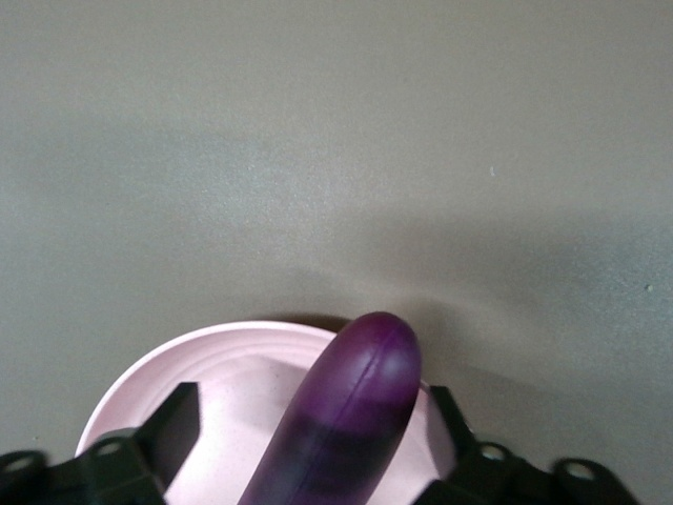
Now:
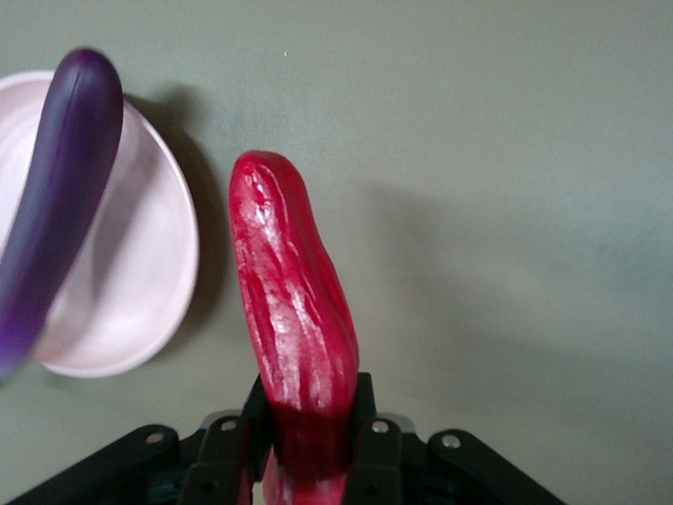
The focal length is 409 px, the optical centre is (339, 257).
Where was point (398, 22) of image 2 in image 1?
out of view
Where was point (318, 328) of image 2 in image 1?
out of view
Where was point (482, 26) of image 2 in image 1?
out of view
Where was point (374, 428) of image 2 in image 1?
on the gripper
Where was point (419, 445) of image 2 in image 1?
on the gripper
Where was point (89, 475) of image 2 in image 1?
on the gripper
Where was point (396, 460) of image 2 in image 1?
on the gripper
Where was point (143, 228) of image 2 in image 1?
out of view
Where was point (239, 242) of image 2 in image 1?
moved
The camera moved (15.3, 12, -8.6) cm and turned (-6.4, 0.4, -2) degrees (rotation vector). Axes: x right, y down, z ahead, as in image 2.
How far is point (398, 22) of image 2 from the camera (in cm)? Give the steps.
Same point in image 1: out of view, so can't triangulate
Depth by eye ≈ 22.9 cm
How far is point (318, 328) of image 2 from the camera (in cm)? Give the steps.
Same point in image 1: out of view, so can't triangulate
Depth by eye ≈ 11.9 cm
